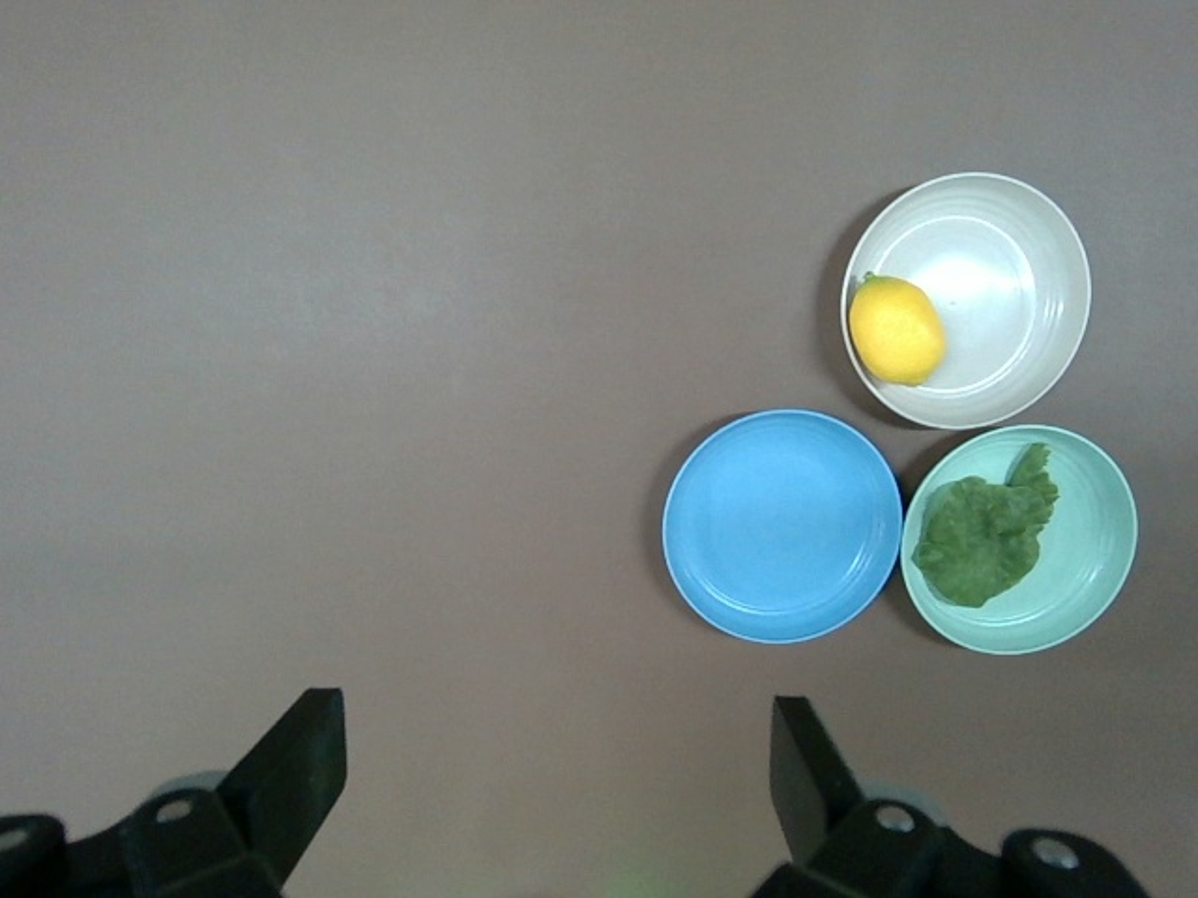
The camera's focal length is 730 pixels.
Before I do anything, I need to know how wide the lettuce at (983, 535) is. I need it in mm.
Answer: 124 mm
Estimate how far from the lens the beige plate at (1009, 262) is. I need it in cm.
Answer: 57.5 cm
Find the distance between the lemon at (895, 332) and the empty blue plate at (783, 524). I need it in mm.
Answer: 179 mm
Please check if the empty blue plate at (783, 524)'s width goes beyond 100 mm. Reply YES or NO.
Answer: YES
